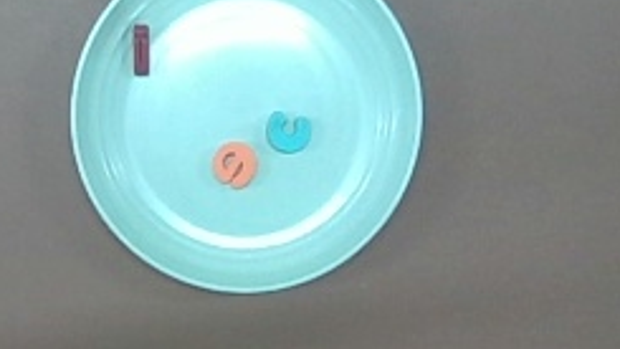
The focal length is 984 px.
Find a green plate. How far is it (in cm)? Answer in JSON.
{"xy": [213, 14], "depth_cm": 55.6}
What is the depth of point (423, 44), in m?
0.57
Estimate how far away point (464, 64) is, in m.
0.57
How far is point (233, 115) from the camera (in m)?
0.57
